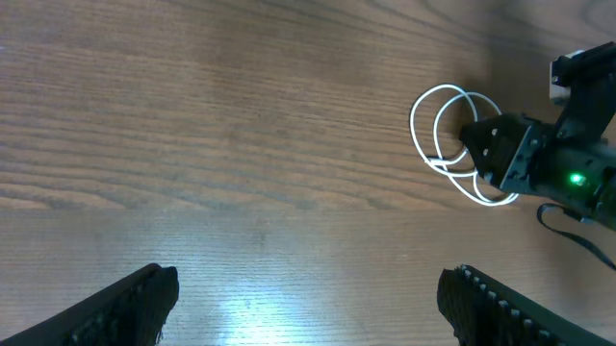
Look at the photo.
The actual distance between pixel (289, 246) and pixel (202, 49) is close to 21 centimetres.
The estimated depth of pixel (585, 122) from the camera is 26 centimetres.
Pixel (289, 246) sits 33 centimetres from the camera.
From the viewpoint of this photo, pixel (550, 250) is 41 centimetres away.
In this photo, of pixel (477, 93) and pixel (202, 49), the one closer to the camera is pixel (202, 49).
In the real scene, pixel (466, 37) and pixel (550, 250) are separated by 30 centimetres, point to point.
